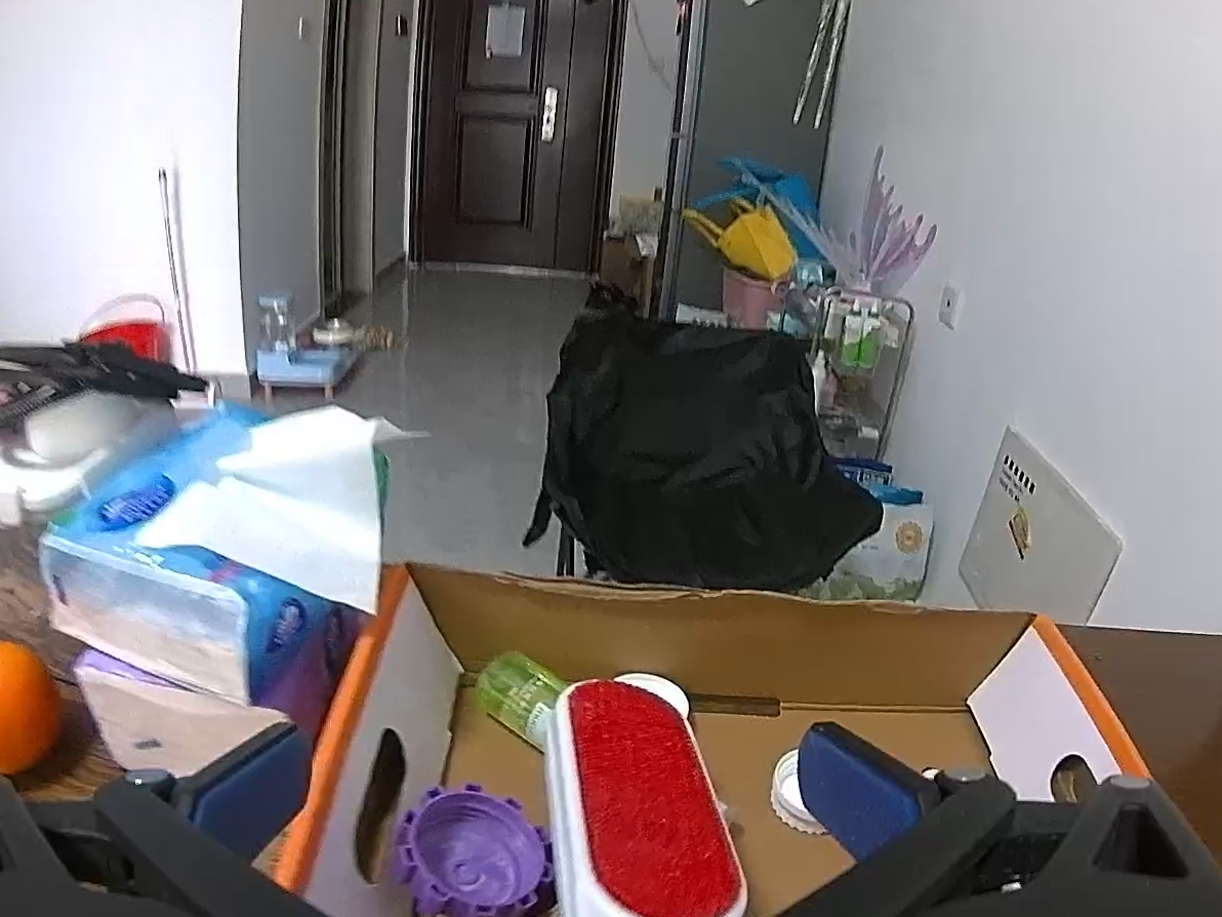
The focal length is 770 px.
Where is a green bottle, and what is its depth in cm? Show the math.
Pixel: (524, 684)
Endpoints: (501, 726), (539, 664)
Size in the image = sqrt((539 - 501)^2 + (726 - 664)^2) = 73 px
Actual size ≈ 3.4 cm
Distance from the camera = focal length * actual size / size in the image = 770 * 3.4 / 73 = 35.9 cm
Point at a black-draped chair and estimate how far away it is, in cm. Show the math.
Pixel: (695, 462)
Endpoints: (547, 417), (881, 507)
Size in the image = sqrt((881 - 547)^2 + (507 - 417)^2) = 346 px
Actual size ≈ 57.7 cm
Distance from the camera = focal length * actual size / size in the image = 770 * 57.7 / 346 = 128.4 cm
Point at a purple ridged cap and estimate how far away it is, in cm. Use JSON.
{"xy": [473, 846], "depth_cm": 25.3}
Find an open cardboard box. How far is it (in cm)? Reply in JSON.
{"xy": [725, 637], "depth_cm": 36.3}
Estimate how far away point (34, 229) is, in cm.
220.5
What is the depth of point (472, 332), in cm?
336.4
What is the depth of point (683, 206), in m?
2.598
